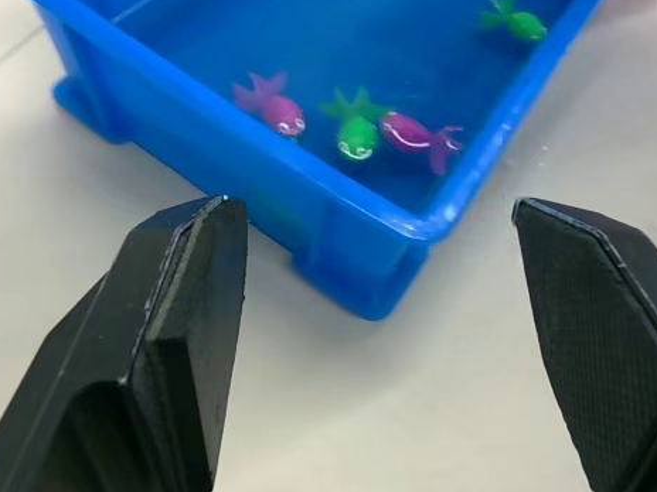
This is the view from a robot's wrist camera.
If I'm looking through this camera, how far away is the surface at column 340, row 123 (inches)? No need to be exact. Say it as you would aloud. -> ten inches
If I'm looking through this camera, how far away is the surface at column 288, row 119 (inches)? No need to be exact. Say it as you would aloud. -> ten inches
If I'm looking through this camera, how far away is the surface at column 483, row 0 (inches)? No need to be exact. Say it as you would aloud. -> twelve inches
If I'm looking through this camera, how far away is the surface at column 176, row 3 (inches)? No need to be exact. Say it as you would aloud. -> eleven inches
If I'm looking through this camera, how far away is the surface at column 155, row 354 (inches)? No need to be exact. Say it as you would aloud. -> two inches
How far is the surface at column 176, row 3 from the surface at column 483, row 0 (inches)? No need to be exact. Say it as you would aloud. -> seven inches
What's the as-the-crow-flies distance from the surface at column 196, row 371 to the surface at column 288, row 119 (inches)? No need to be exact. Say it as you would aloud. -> eight inches
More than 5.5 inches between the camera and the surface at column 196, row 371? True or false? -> false
